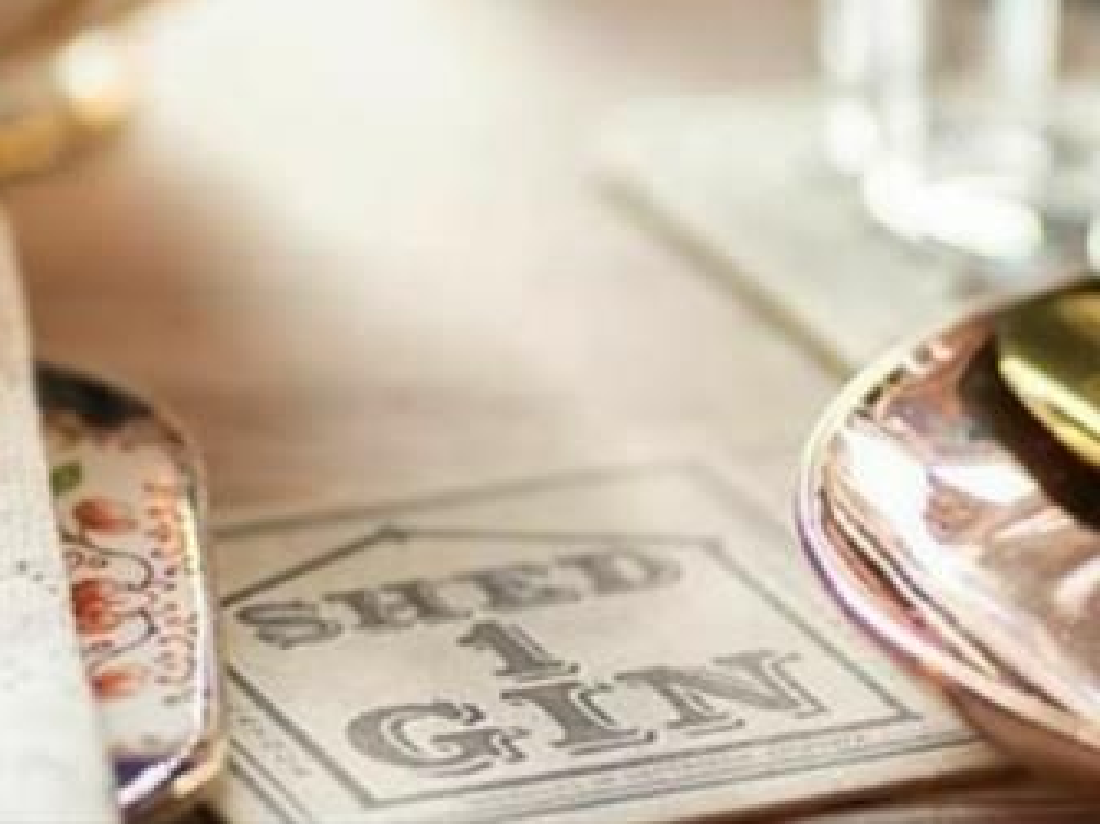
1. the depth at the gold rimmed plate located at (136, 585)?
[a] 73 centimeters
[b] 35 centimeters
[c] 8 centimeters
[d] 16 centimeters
[a] 73 centimeters
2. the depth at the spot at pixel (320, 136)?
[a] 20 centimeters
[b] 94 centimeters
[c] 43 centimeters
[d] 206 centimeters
[b] 94 centimeters
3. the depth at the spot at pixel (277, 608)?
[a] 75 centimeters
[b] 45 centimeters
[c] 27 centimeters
[a] 75 centimeters
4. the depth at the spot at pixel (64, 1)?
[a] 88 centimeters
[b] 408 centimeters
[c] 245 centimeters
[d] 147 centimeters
[a] 88 centimeters
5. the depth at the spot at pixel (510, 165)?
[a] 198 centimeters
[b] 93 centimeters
[b] 93 centimeters
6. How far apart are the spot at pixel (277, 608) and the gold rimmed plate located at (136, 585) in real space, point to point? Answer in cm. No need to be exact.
3 centimeters
